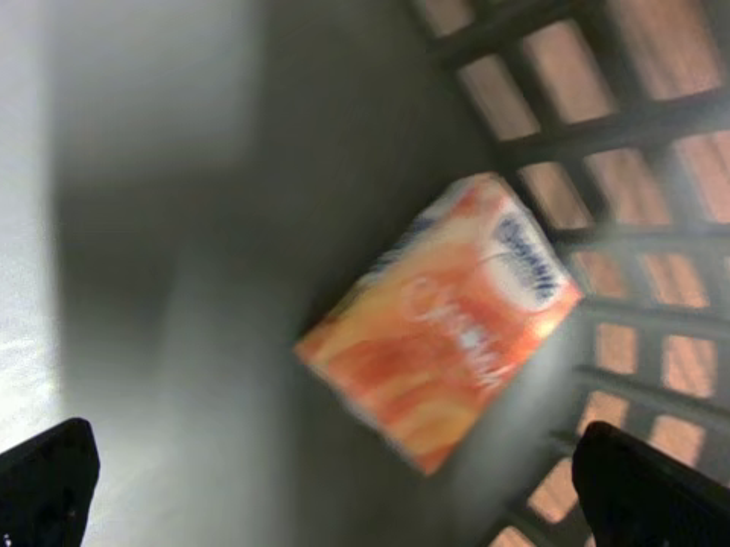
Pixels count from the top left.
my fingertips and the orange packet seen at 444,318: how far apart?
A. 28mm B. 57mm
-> B.
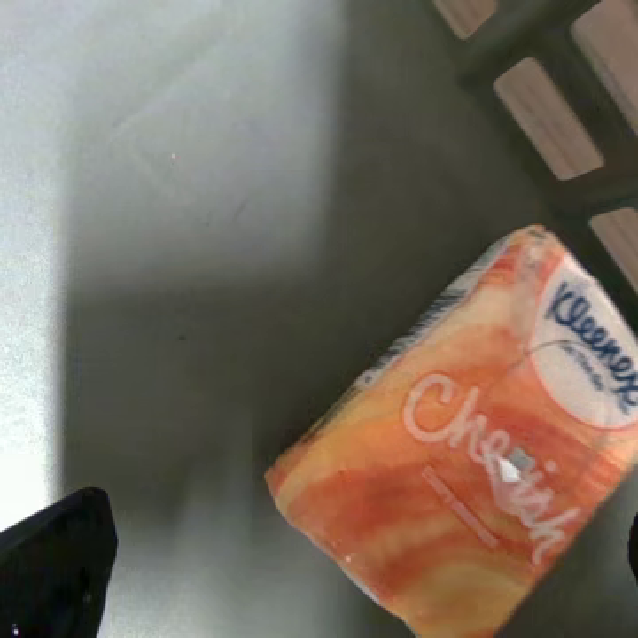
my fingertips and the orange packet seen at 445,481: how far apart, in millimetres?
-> 19mm
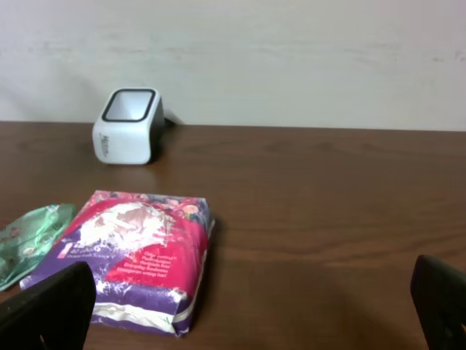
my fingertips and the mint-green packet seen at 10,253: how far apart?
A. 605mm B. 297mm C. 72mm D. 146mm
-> B.
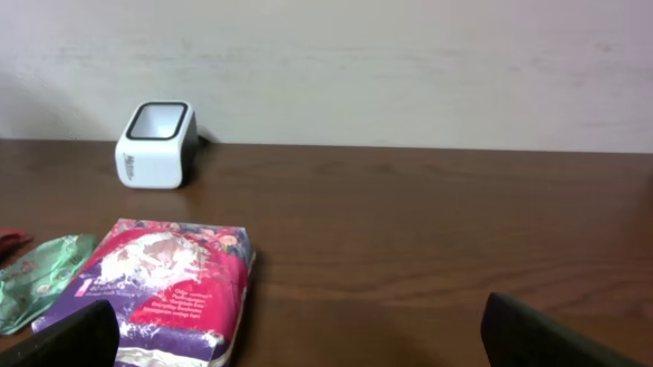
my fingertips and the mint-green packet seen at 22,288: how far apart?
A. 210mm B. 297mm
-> B.
